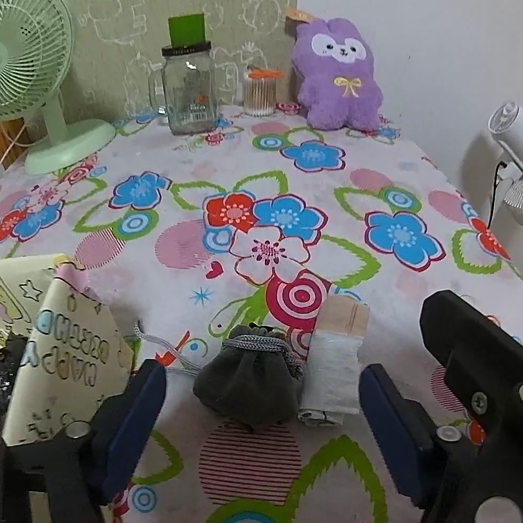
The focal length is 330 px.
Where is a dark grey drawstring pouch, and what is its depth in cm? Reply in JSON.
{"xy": [252, 383], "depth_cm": 16.4}
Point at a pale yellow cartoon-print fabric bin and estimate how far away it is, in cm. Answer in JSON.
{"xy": [77, 359], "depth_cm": 13.1}
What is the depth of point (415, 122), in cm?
59.6
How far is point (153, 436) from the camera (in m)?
0.174
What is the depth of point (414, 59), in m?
0.488
